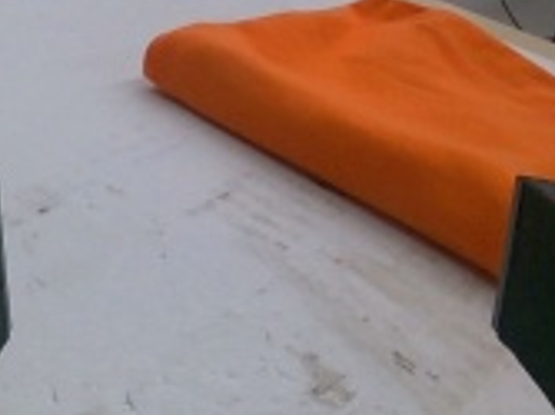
The z-distance from the camera to pixel 64,237 is 252 mm.
The distance from the camera to pixel 227,373 is 217 mm.
Looking through the camera, pixel 476,380 is about 243 mm away.
In this image, the depth of pixel 84,257 is roughly 245 mm.
The distance between the lens and pixel 493,380 is 245 mm.
Of pixel 131,54 and pixel 264,257, the more remote from the camera is pixel 131,54.
From pixel 493,380 to pixel 84,257 it is 143 mm.
